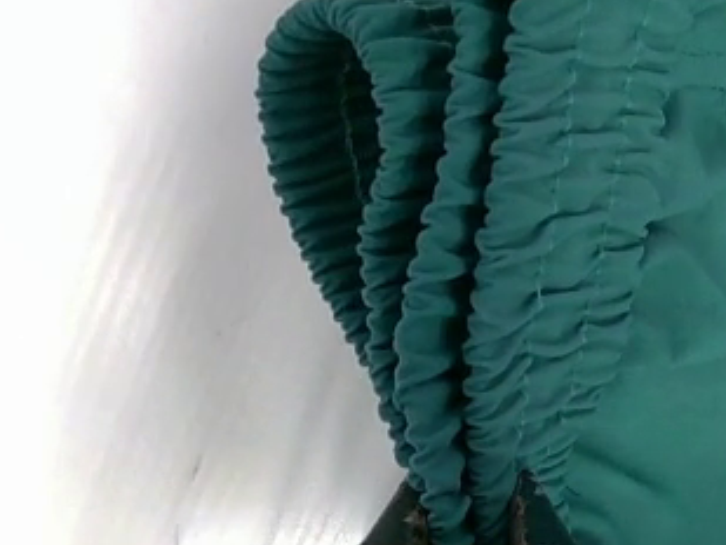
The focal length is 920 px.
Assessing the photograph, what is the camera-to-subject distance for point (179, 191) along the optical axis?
23.9 cm

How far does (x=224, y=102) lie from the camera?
0.779ft

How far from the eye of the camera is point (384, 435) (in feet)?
0.800

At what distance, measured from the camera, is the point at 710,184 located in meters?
0.199

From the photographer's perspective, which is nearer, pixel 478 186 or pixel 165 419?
pixel 478 186

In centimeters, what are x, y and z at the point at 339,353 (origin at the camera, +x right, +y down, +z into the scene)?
(-0.6, 2.1, 24.2)

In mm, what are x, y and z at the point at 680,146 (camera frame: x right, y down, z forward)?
(67, -27, 195)

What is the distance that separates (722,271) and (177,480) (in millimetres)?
147

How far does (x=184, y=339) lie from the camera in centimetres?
24.2

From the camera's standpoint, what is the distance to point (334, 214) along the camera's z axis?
0.494 ft

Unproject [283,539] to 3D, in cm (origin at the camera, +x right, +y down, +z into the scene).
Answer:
(-2.2, 7.1, 24.6)

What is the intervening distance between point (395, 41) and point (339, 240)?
37mm

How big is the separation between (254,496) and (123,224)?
7.7 centimetres

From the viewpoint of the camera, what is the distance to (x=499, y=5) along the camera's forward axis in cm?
12.3

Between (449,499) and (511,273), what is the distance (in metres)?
0.031

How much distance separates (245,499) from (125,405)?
0.039 metres

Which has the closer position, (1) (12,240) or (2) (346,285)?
(2) (346,285)

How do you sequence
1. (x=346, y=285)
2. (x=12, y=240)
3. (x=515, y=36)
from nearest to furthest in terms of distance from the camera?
1. (x=515, y=36)
2. (x=346, y=285)
3. (x=12, y=240)

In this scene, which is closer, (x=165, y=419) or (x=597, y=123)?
(x=597, y=123)

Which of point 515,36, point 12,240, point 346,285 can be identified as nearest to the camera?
point 515,36

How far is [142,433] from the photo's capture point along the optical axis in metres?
0.244

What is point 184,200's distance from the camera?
0.239 metres
